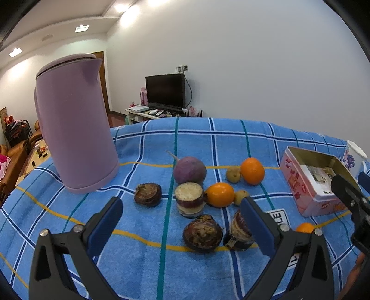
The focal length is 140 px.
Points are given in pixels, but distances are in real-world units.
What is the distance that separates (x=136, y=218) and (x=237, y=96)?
1.458 metres

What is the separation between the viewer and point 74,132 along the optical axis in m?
0.168

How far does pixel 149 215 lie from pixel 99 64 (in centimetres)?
24.0

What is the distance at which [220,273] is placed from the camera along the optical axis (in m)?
0.108

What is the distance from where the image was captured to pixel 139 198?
183 mm

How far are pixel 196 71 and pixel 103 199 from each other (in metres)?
1.710

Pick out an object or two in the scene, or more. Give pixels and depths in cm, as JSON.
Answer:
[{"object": "round purple turnip", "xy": [190, 170], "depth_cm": 19.7}, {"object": "tall lilac kettle", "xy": [74, 136], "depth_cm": 17.0}, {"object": "blue checked cloth", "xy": [143, 268], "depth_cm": 11.2}, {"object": "small orange", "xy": [220, 194], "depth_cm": 18.1}, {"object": "small yellowish fruit", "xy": [233, 174], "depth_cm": 22.5}, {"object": "bigger orange", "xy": [252, 171], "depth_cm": 20.7}]

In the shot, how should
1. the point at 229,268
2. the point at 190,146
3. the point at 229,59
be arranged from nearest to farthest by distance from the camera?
the point at 229,268 < the point at 190,146 < the point at 229,59

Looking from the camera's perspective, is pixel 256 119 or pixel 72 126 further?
pixel 256 119

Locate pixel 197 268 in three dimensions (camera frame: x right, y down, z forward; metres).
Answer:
(0.017, 0.118, 0.116)

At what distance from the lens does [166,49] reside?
5.195 feet

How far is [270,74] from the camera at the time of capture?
927 millimetres

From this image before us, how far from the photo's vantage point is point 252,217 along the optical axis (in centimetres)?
8.3

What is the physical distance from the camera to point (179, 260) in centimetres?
12.5

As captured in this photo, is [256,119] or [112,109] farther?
[112,109]

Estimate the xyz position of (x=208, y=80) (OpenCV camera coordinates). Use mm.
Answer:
(308, -885, 1418)

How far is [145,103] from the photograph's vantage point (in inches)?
88.09

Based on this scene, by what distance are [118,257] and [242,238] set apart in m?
0.137
